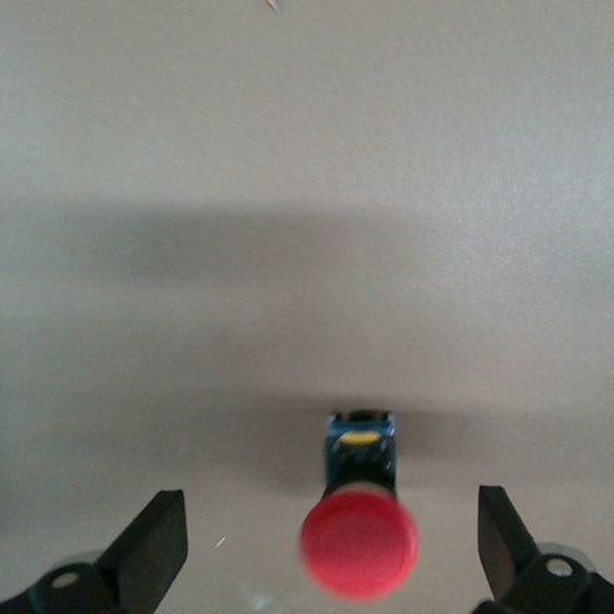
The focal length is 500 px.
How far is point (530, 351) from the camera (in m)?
0.226
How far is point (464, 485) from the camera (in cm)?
23.9
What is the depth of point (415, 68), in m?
0.203
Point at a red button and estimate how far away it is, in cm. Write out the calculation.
Location: (360, 536)
Endpoints: (299, 546), (417, 546)
Apparent size = 417 − 299 = 118 px
True size ≈ 3.9 cm
Depth = focal length × true size / apparent size = 500 × 3.9 / 118 = 16.5 cm
